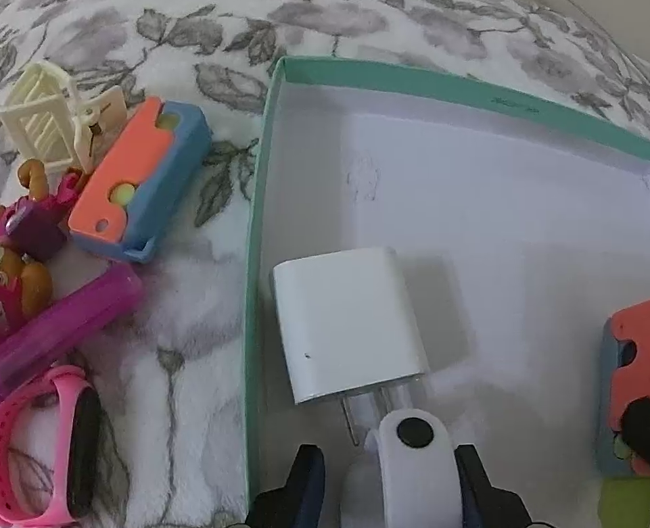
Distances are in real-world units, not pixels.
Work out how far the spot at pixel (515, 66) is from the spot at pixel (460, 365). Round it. 8 in
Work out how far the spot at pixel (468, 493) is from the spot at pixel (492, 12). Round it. 13 in
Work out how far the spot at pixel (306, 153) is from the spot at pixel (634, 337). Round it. 6 in
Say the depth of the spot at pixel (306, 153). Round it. 7 in
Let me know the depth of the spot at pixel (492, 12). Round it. 11 in
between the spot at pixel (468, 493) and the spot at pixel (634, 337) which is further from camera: The spot at pixel (634, 337)
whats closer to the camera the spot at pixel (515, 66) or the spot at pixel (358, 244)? The spot at pixel (358, 244)
